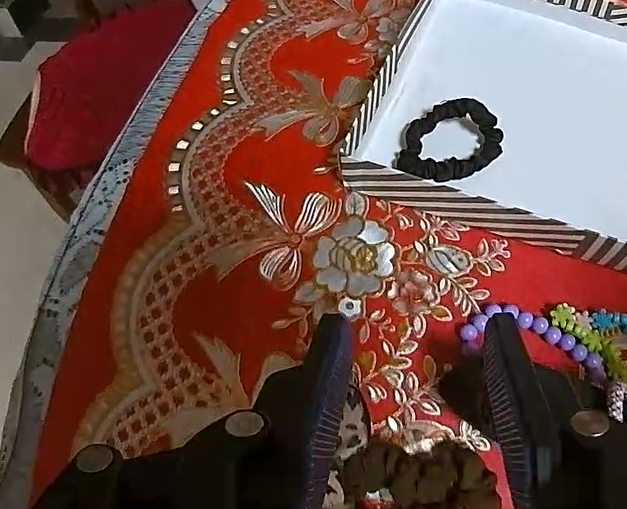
the spot at <110, 175> camera depth: 349 mm
est. distance the spot at <596, 427> to the spot at <118, 404>: 267 mm
camera depth of the spot at <596, 427>: 72 mm
far object the spot at <516, 276> vs the spot at <240, 170>: the spot at <240, 170>
estimated 3D distance, the spot at <110, 175> to the spot at <500, 333>: 318 mm
closest between the spot at <500, 333> and the spot at <118, 404>: the spot at <500, 333>
